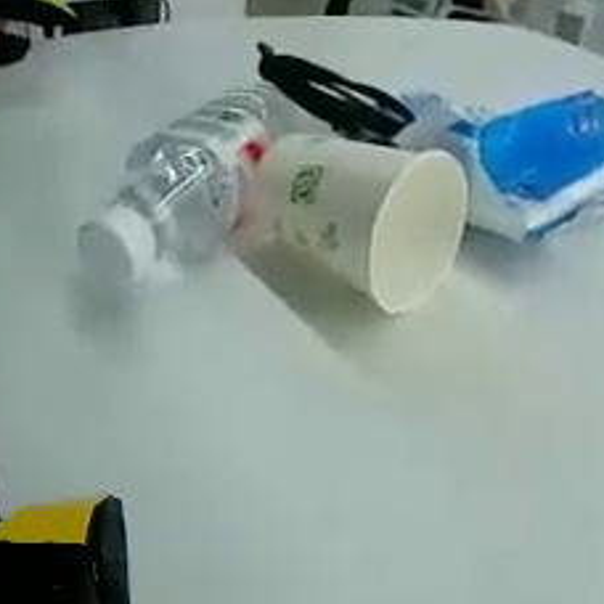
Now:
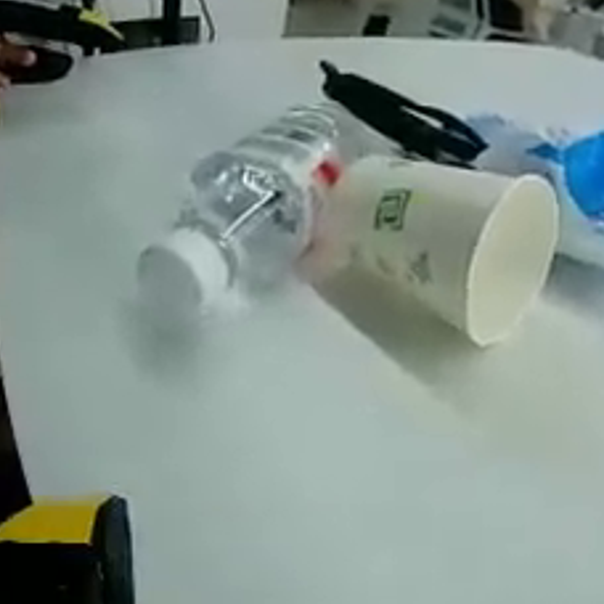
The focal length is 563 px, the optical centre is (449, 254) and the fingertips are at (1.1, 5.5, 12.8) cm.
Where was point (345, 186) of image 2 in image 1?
[268, 163]
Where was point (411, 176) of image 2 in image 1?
[327, 152]
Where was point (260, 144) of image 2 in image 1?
[192, 125]
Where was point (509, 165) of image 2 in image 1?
[427, 141]
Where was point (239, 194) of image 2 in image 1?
[172, 172]
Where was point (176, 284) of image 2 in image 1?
[110, 258]
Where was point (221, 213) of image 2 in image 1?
[155, 190]
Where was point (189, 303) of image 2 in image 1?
[122, 275]
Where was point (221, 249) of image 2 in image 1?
[151, 224]
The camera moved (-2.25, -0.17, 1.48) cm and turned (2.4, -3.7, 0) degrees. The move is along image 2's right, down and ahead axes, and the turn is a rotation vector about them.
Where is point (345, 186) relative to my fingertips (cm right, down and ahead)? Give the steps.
Same point in image 1: (268, 163)
Lens distortion: too large to triangulate
Depth by eye ≈ 25.0 cm
Right of the camera = (x − centre x) × depth / focal length = (345 − 449) × 25.0 / 563 = -4.6 cm
Down from the camera = (y − centre y) × depth / focal length = (186 − 254) × 25.0 / 563 = -3.0 cm
Offset = (right, down, depth) − fingertips = (-4.6, -3.0, 25.0) − (1.1, 5.5, 12.8) = (-5.7, -8.5, 12.2) cm
Between the fingers? no
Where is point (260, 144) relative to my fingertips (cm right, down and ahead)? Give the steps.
Same point in image 1: (192, 125)
Lens distortion: too large to triangulate
Depth by eye ≈ 25.5 cm
Right of the camera ≈ -9.0 cm
Down from the camera ≈ -5.2 cm
Offset = (right, down, depth) − fingertips = (-9.0, -5.2, 25.5) − (1.1, 5.5, 12.8) = (-10.1, -10.7, 12.7) cm
Between the fingers? no
